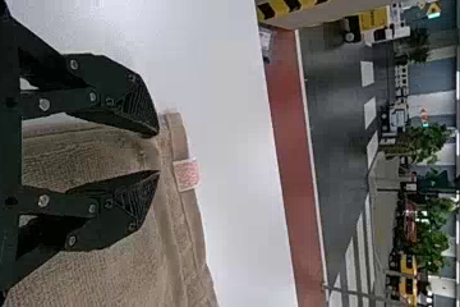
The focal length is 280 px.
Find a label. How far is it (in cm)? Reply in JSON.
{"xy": [187, 174], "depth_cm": 24.4}
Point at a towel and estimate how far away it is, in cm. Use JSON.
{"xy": [97, 274], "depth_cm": 18.3}
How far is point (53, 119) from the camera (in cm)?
16.4
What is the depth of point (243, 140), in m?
0.341
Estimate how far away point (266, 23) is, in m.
2.137
